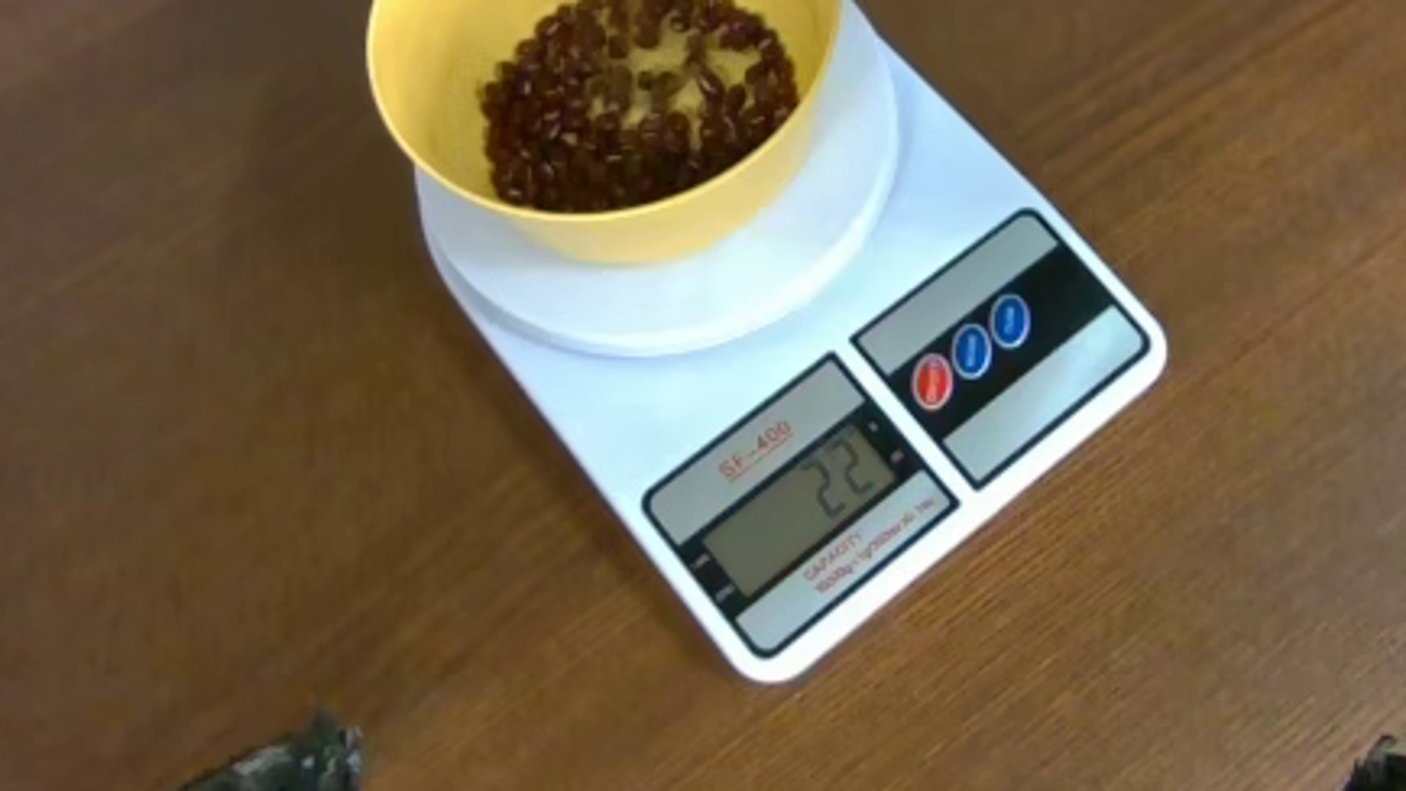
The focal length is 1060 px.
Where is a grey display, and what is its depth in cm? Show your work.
Location: (814, 497)
Edges: (722, 569), (873, 452)
Size in the image = sqrt((873 - 722)**2 + (569 - 452)**2) = 191 px
Real size ~ 5.2 cm
Distance = focal length * real size / size in the image = 1060 * 5.2 / 191 = 28.9 cm
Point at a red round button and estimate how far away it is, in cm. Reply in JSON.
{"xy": [931, 377], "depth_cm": 29.6}
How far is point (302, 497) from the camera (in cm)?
31.3
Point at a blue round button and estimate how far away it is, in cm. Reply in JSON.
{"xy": [1009, 312], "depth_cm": 30.2}
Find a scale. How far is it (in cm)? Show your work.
Location: (814, 390)
Edges: (573, 451), (976, 136)
Size in the image = sqrt((976 - 573)**2 + (451 - 136)**2) = 512 px
Real size ~ 15.0 cm
Distance = focal length * real size / size in the image = 1060 * 15.0 / 512 = 31.1 cm
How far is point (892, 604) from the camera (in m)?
0.295
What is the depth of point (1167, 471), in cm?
30.4
